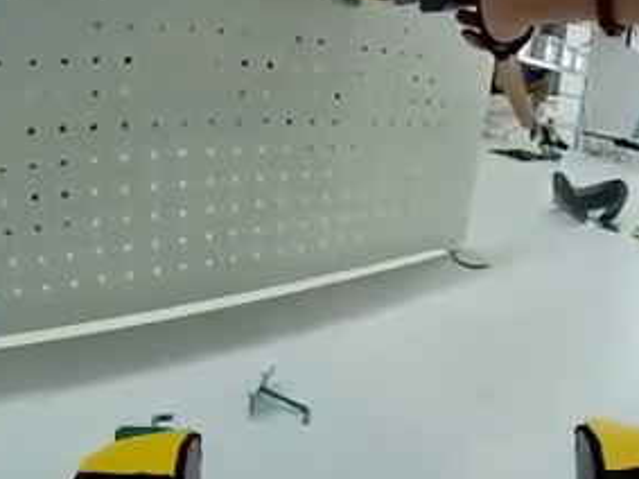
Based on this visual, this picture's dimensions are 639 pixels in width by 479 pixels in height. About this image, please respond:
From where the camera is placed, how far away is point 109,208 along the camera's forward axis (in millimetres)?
367

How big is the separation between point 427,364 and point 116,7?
1.262 feet

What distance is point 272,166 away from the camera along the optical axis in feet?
1.45

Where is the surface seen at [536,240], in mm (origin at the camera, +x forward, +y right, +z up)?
(724, 352, -5)

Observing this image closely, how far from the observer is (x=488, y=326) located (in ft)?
1.51

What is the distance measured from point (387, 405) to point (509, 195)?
2.558ft

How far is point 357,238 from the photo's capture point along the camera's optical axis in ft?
1.76

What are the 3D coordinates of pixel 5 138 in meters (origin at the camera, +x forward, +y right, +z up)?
(0.298, -0.239, 0.070)

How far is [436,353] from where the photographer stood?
16.32 inches

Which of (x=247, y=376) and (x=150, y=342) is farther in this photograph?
(x=150, y=342)

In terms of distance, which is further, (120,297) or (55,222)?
(120,297)

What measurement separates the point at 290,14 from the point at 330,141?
0.434ft

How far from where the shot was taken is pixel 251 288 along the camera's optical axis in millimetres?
478

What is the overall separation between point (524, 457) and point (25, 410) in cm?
35.6

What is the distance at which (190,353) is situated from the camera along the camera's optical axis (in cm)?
38.4

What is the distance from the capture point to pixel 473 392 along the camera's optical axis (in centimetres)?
36.0

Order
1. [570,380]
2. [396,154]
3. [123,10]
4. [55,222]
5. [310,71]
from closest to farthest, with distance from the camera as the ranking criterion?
[123,10]
[55,222]
[570,380]
[310,71]
[396,154]
